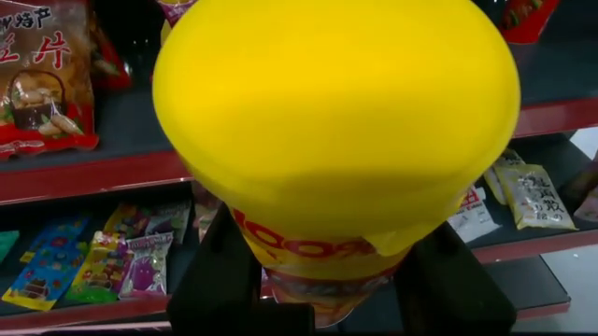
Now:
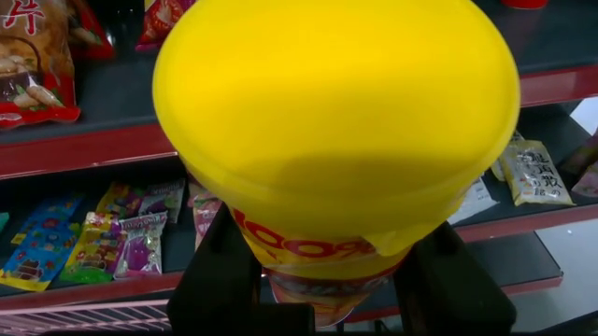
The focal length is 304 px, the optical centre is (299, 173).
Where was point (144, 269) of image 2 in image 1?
[149, 289]
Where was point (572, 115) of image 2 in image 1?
[571, 140]
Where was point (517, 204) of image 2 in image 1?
[519, 228]
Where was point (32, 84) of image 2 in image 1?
[56, 114]
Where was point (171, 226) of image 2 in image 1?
[177, 246]
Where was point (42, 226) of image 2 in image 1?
[51, 244]
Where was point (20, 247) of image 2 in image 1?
[28, 266]
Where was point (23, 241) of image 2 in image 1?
[32, 259]
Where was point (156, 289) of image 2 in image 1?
[160, 310]
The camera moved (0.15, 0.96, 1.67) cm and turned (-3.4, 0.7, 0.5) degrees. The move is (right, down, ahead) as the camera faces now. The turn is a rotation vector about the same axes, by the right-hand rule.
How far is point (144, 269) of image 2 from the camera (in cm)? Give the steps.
Match in image 1: (149, 289)
Lens distortion: small
Without the rotation = (149, 289) rotated by (3.4, -0.7, -0.5) degrees = (148, 271)
Disparity in x = 148 - 144 = 4 px, too small to triangulate
Estimated depth: about 63.5 cm
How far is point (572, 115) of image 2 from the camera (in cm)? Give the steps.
Match in image 1: (571, 140)
Lens distortion: small
Without the rotation = (571, 140) rotated by (3.4, -0.7, -0.5) degrees = (566, 120)
Disparity in x = 566 - 572 = -6 px, too small to triangulate
Estimated depth: about 85.9 cm
